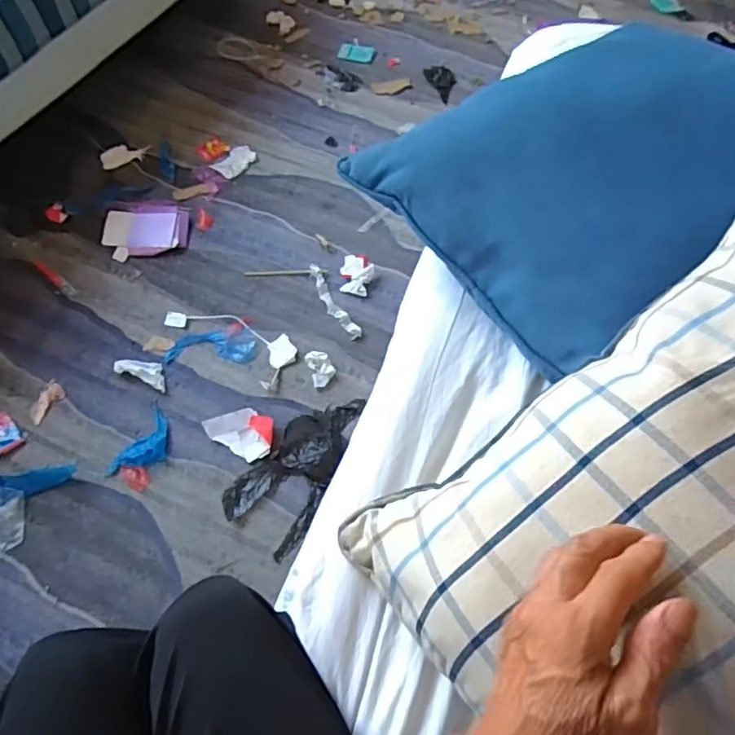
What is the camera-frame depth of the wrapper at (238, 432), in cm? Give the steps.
Edges: (201, 424), (274, 424)
Actual size parallel to the image plane ≈ 14.1 cm
Apparent size = 274 − 201 = 73 px
Focal length ≈ 560 px
Distance = focal length × actual size ÷ apparent size = 560 × 14.1 ÷ 73 = 108.2 cm
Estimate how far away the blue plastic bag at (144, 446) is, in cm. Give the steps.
Edges: (161, 411), (107, 475)
Actual size parallel to the image plane ≈ 16.1 cm
Apparent size = √((161 − 107)² + (475 − 411)²) = 84 px
Distance = focal length × actual size ÷ apparent size = 560 × 16.1 ÷ 84 = 107.3 cm
